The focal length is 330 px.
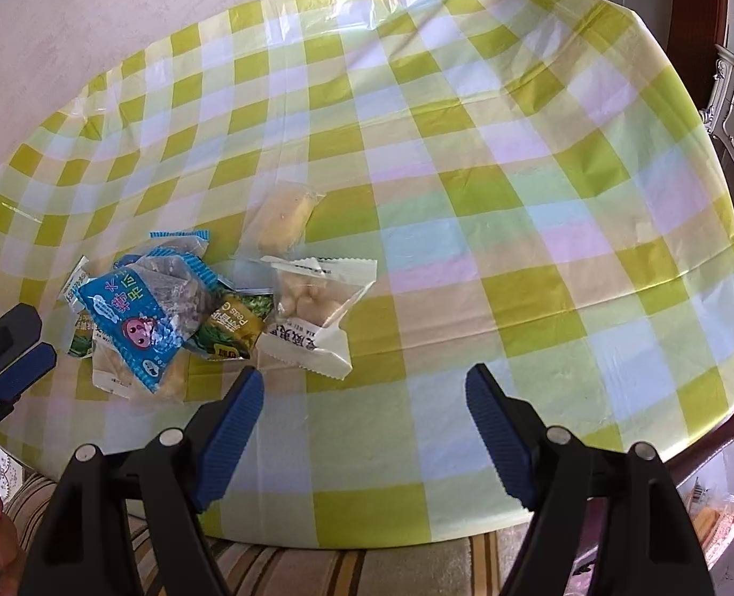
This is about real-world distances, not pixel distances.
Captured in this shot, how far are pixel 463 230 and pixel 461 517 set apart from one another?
0.182 m

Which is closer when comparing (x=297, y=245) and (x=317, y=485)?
(x=317, y=485)

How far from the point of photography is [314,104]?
358 mm

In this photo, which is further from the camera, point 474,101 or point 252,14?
point 252,14

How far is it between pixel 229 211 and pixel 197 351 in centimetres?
15.0

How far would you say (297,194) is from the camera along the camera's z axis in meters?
0.241

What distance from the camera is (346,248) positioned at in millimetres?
230

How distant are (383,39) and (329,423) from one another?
1.549 ft

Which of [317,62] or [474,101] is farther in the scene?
[317,62]

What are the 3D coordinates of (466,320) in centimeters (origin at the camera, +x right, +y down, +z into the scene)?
(5.8, 1.3, 18.7)

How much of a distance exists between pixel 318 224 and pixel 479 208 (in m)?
0.125

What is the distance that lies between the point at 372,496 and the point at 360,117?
348 millimetres

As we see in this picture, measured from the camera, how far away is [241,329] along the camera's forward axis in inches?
7.21

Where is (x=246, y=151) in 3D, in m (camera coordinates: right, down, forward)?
(-0.139, -0.168, 0.335)

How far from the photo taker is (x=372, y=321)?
7.72 inches

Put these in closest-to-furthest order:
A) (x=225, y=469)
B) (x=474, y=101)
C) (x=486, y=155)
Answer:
1. (x=225, y=469)
2. (x=486, y=155)
3. (x=474, y=101)

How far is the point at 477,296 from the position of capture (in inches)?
7.63

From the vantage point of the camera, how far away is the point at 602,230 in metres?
0.203

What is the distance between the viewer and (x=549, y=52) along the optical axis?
236 mm

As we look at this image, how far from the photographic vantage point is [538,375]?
0.528 feet

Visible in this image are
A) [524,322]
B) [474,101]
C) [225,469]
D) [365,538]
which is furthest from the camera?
[474,101]

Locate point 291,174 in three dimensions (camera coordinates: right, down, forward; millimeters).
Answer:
(-72, -117, 292)

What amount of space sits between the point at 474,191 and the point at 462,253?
65mm
